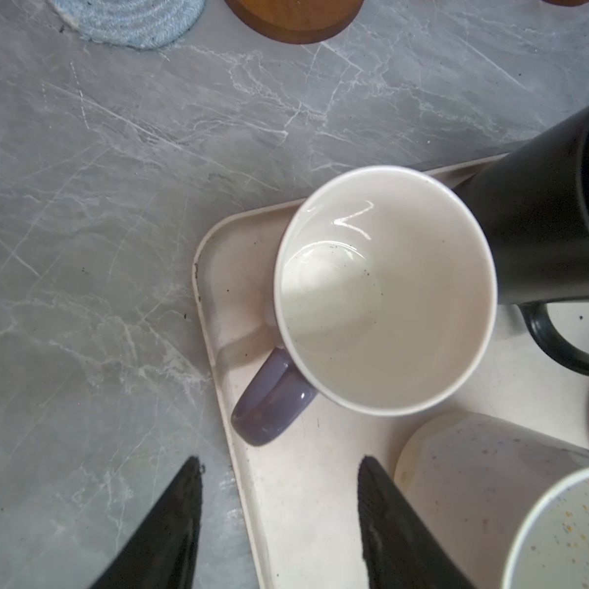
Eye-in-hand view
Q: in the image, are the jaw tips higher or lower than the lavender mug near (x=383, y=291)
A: lower
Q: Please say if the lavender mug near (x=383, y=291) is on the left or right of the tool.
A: right
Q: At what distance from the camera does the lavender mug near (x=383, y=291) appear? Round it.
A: 21 centimetres
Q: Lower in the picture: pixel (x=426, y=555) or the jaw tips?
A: pixel (x=426, y=555)
